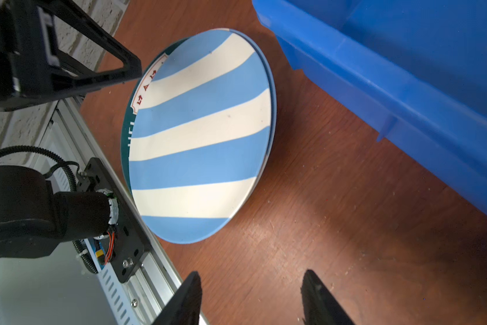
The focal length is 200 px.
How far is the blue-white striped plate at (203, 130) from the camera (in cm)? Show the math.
True size ≈ 19.4 cm
Edges: (172, 242), (231, 30)
Size in the image = √((231 - 172)² + (242 - 30)²) = 220 px
Depth = focal length · true size / size in the image = 200 · 19.4 / 220 = 17.6 cm
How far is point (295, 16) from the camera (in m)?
0.102
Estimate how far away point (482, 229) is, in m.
0.132
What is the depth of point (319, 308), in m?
0.072
